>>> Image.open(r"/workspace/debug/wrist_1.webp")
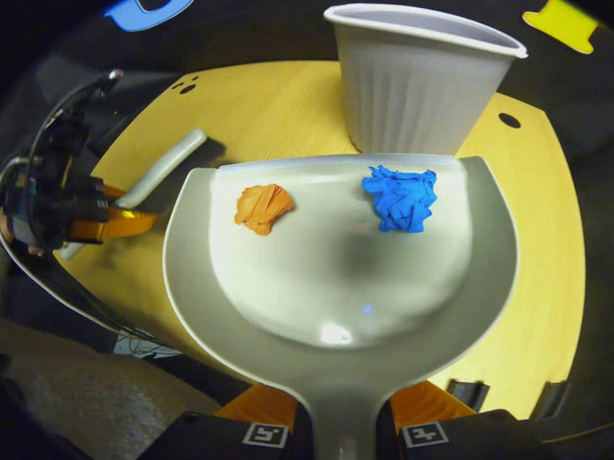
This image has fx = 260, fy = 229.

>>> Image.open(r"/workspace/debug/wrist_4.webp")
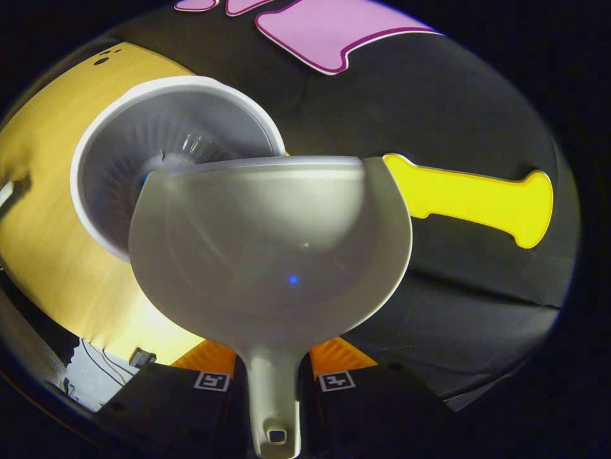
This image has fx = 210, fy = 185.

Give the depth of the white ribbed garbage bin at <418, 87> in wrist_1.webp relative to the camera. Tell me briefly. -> Maybe 16.9 centimetres.
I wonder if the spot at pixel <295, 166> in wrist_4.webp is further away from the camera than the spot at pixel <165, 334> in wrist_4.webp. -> No
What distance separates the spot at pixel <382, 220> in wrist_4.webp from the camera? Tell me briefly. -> Looks like 16.1 centimetres.
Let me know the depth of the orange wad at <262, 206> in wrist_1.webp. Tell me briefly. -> Looks like 17.2 centimetres.
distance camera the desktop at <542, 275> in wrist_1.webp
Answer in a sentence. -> It's about 23.0 centimetres away.
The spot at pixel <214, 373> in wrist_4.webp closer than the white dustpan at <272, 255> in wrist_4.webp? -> Yes
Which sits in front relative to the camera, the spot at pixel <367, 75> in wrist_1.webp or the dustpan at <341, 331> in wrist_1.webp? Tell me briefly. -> Closer: the dustpan at <341, 331> in wrist_1.webp
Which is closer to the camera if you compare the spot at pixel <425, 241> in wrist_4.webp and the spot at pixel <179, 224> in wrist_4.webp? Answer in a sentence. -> It looks like the spot at pixel <179, 224> in wrist_4.webp is nearer.
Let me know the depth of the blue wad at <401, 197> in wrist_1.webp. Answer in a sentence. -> The depth is 15.7 centimetres.
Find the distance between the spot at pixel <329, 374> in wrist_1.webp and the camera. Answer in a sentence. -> The spot at pixel <329, 374> in wrist_1.webp sits about 10.7 centimetres away.
